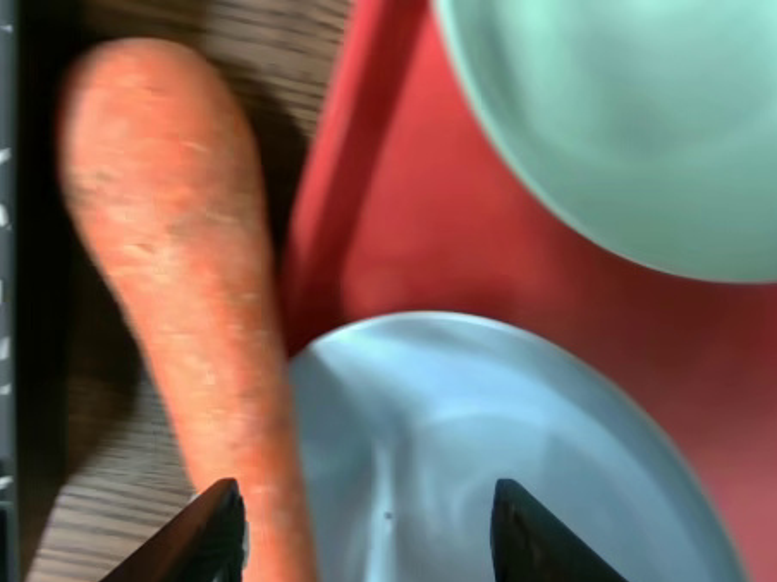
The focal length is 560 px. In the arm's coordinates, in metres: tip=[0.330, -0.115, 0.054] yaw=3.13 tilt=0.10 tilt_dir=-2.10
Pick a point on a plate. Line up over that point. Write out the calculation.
Plate: pixel (446, 404)
Spot straight below the gripper: (359, 379)
Offset right in the image ~ 0.022 m
Offset up in the image ~ -0.010 m
Image right, in the arm's axes = (cos(yaw), sin(yaw)) = (cos(3.13), sin(3.13)) = (-1.000, 0.012)
Image up, in the arm's axes = (-sin(yaw), cos(yaw)) = (-0.012, -1.000)
Move = offset right * image right + offset up * image up = 0.022 * (-1.000, 0.012) + (-0.010) * (-0.012, -1.000) = (-0.022, 0.010) m
New position = tip + move = (0.330, -0.115) + (-0.022, 0.010) = (0.308, -0.105) m
Length of the move = sqrt((-0.022)**2 + 0.010**2) = 0.024 m
Lined up to begin with (within 0.02 m)? 0.024 >= 0.02, so no
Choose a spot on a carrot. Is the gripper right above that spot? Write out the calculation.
Carrot: pixel (159, 148)
Spot straight below the gripper: (359, 379)
Offset right in the image ~ -0.039 m
Offset up in the image ~ 0.056 m
Image right, in the arm's axes = (cos(yaw), sin(yaw)) = (cos(3.13), sin(3.13)) = (-1.000, 0.012)
Image up, in the arm's axes = (-sin(yaw), cos(yaw)) = (-0.012, -1.000)
Move = offset right * image right + offset up * image up = -0.039 * (-1.000, 0.012) + 0.056 * (-0.012, -1.000) = (0.038, -0.056) m
New position = tip + move = (0.330, -0.115) + (0.038, -0.056) = (0.368, -0.171) m
Length of the move = sqrt(0.038**2 + (-0.056)**2) = 0.068 m
Lined up (within 0.02 m)? 0.068 >= 0.02, so no
